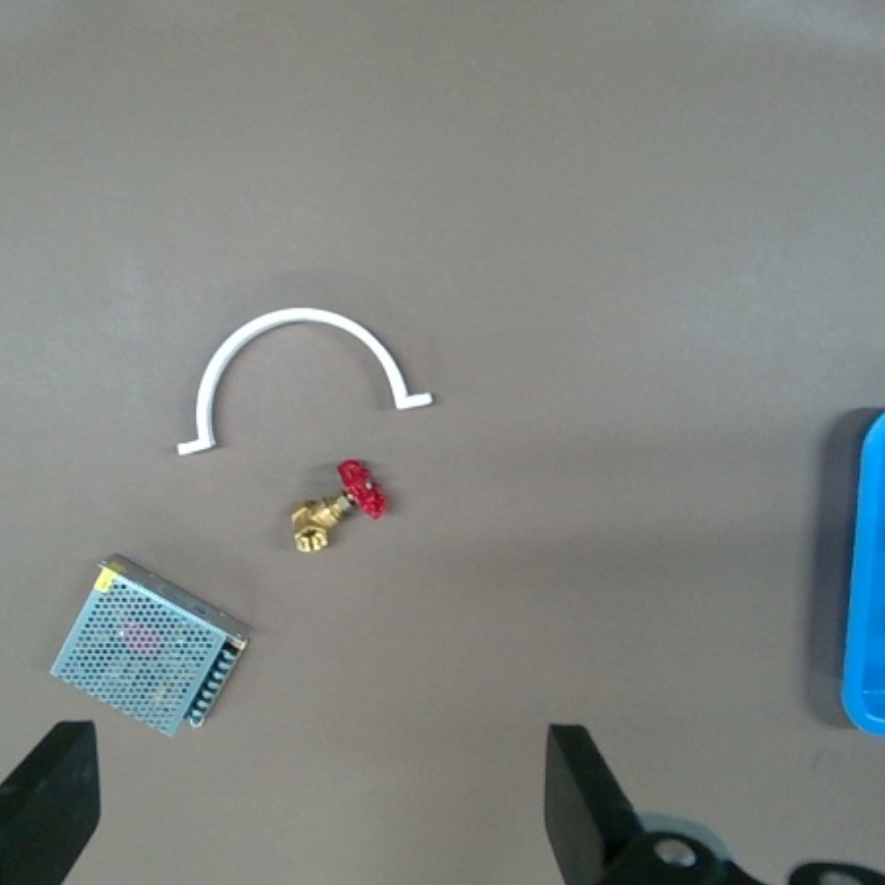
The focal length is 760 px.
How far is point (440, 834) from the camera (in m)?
0.646
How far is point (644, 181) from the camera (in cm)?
58.2
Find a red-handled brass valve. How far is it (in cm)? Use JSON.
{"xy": [316, 519], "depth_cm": 58.8}
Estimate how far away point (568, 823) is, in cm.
13.4
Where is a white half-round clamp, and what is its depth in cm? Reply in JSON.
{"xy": [295, 314], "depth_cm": 58.5}
